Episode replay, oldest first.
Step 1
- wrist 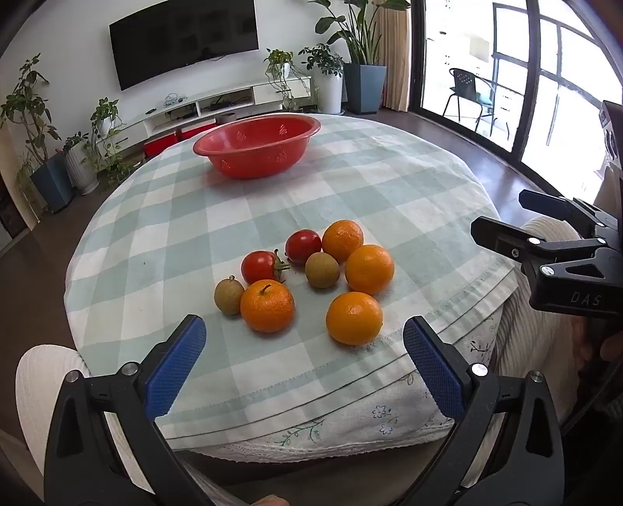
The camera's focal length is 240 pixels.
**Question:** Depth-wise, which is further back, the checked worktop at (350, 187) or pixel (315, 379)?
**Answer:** the checked worktop at (350, 187)

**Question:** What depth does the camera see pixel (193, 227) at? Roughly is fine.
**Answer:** 27 centimeters

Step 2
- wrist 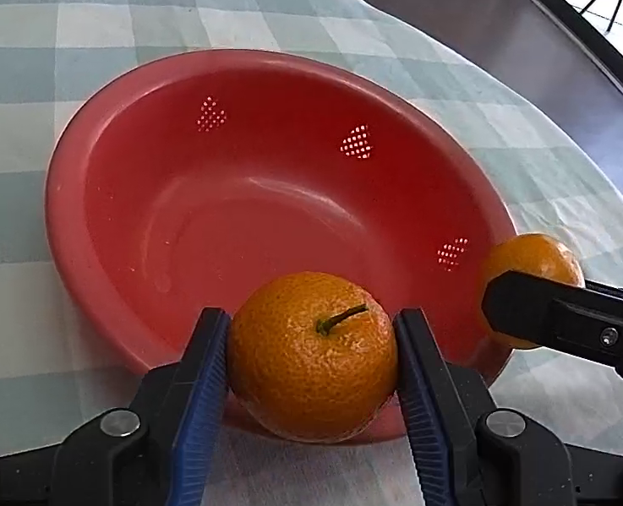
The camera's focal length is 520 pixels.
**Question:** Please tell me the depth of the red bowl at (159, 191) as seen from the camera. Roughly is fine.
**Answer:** 24 centimeters

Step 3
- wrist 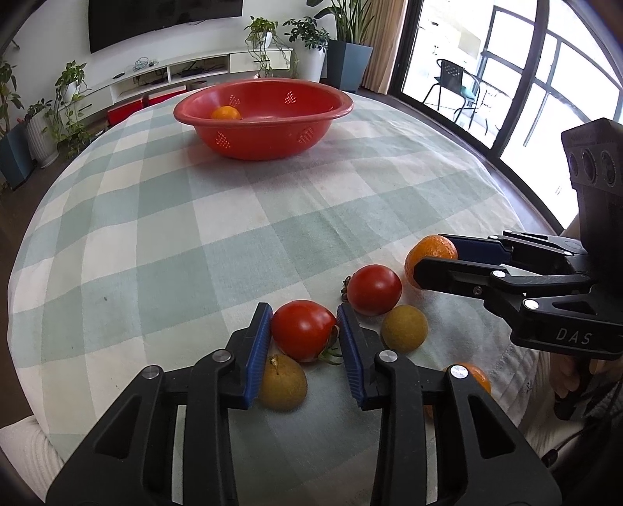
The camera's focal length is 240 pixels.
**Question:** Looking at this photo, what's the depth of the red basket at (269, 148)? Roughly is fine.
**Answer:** 21 centimeters

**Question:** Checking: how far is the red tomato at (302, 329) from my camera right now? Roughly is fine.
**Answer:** 10 centimeters

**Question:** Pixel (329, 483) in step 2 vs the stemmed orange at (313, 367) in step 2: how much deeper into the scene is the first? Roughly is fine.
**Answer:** 9 centimeters

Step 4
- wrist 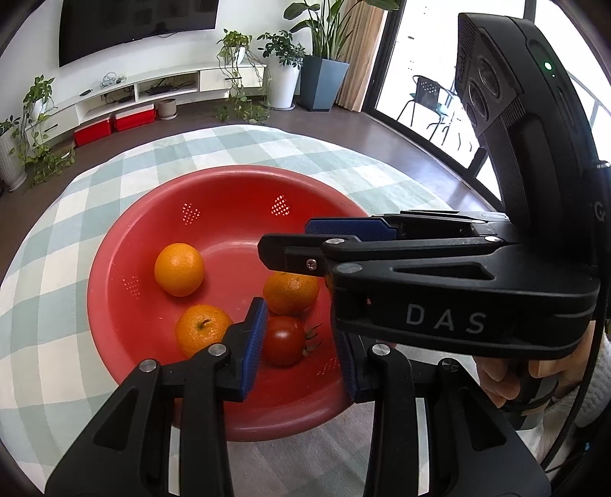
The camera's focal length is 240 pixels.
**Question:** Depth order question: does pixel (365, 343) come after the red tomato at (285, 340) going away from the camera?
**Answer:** no

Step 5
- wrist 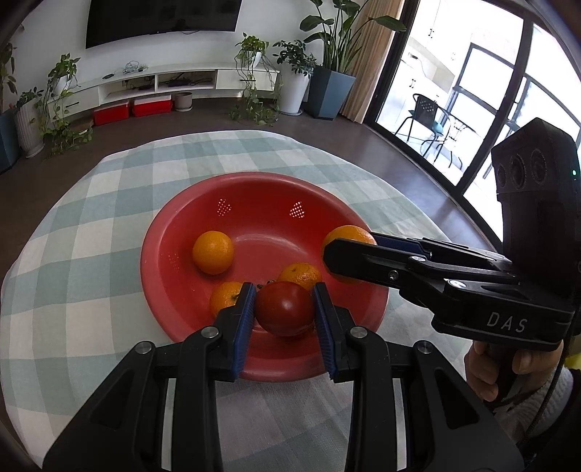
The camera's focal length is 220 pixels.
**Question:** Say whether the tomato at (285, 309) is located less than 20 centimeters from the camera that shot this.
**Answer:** yes

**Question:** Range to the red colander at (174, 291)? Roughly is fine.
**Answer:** 15 centimeters

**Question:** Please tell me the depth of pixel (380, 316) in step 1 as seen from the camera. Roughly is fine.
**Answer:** 15 centimeters

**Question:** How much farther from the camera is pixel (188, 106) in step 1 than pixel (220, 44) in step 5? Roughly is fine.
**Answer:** 36 centimeters

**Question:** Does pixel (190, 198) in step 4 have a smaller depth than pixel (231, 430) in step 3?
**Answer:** no

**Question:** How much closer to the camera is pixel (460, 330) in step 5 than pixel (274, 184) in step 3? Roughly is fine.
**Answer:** 15 centimeters

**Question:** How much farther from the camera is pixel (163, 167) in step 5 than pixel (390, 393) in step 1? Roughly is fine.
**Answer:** 17 centimeters

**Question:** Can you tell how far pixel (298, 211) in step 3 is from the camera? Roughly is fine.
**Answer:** 19 centimeters

